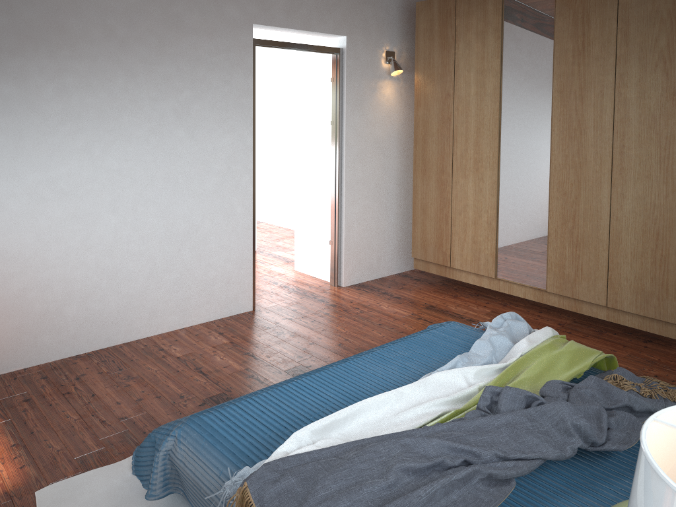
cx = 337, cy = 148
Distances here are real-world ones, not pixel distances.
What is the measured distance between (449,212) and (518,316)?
170 cm

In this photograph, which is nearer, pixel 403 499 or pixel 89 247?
pixel 403 499

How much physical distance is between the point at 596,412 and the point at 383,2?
3.91 m

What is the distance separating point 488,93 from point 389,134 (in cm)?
110

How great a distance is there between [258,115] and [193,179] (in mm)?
4115

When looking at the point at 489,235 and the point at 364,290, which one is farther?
the point at 364,290

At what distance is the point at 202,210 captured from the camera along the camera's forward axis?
13.5 ft

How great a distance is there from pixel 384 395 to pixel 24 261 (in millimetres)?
2313

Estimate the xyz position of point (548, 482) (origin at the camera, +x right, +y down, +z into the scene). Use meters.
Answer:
(0.70, 1.10, 1.91)

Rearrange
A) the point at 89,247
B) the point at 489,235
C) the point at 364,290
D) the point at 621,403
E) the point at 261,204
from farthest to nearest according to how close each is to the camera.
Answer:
the point at 261,204 > the point at 364,290 > the point at 489,235 > the point at 89,247 > the point at 621,403

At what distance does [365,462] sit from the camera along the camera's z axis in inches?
69.8

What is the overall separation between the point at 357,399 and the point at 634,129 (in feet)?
8.38

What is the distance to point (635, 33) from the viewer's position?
12.2 ft

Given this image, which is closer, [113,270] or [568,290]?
[113,270]

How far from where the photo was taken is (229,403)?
2.42 m

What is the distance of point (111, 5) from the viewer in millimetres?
3627

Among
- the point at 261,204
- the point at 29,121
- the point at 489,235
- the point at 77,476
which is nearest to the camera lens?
the point at 77,476

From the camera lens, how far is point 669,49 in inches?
141

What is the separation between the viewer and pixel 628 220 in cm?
379

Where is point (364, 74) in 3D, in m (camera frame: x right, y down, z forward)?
(0.24, -0.66, 5.10)

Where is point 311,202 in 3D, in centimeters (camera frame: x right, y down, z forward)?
(-25, 50, 538)

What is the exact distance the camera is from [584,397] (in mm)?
2175

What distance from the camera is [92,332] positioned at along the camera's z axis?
12.0ft
